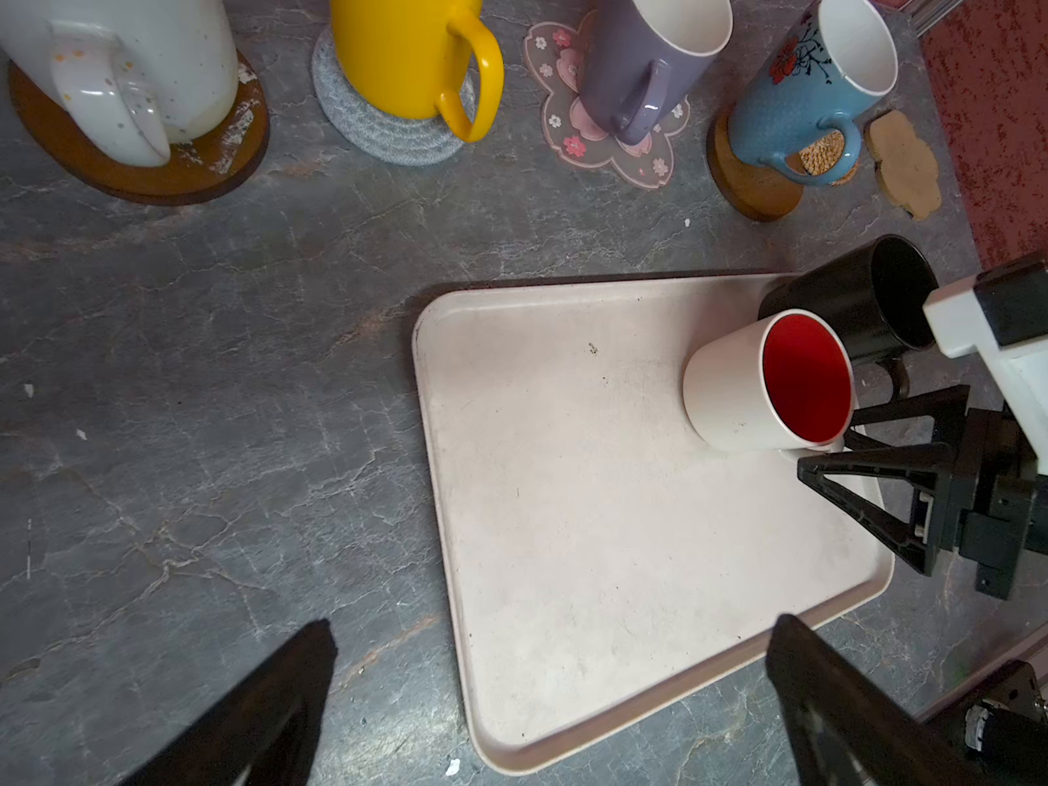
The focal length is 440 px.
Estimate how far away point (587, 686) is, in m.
0.282
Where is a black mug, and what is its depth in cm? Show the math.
Position in the image: (859, 300)
Endpoints: (839, 337), (896, 234)
Size in the image = √((896 − 839)² + (337 − 234)²) = 118 px
True size ≈ 8.3 cm
Distance from the camera = focal length × true size / size in the image = 440 × 8.3 / 118 = 30.9 cm
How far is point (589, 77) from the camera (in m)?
0.339
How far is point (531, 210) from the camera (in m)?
0.329
